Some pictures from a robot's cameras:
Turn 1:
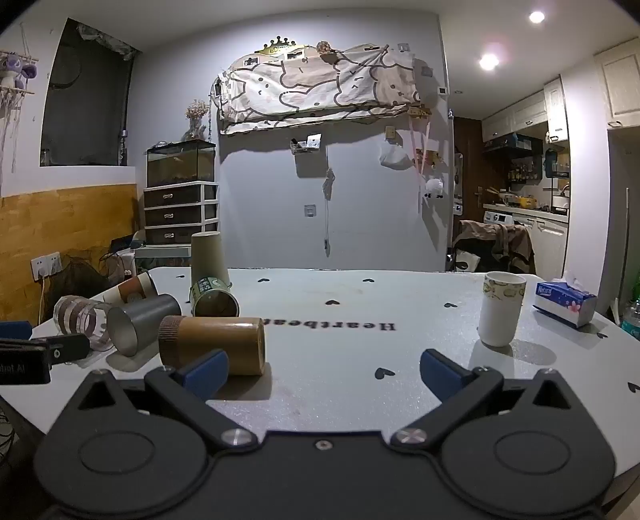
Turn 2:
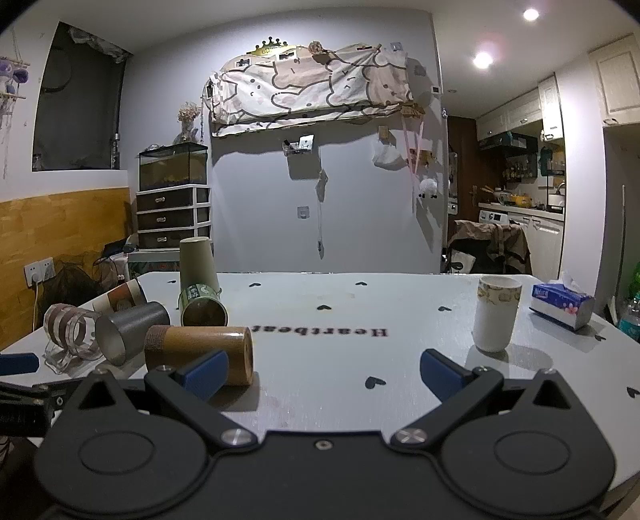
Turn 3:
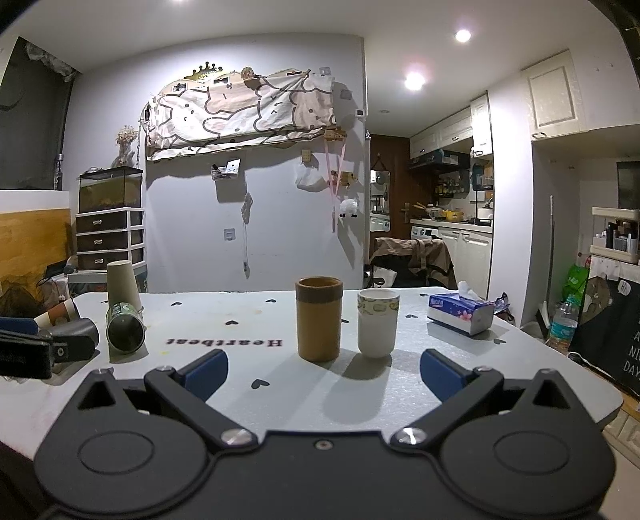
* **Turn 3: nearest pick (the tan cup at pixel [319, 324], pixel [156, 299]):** the tan cup at pixel [319, 324]
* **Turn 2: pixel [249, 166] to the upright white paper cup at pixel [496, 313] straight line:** 124.6 cm
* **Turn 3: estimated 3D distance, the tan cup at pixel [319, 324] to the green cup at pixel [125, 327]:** 33.2 cm
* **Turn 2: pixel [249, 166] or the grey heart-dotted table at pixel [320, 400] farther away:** pixel [249, 166]
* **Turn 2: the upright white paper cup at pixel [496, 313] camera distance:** 33.9 cm
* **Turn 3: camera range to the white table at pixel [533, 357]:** 39.9 cm
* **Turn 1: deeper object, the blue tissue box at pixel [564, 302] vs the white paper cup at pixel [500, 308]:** the blue tissue box
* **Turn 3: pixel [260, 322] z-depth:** 59.5 cm
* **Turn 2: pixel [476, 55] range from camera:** 137.4 cm
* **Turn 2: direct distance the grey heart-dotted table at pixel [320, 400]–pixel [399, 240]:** 111.7 cm
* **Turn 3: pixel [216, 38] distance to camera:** 110.2 cm
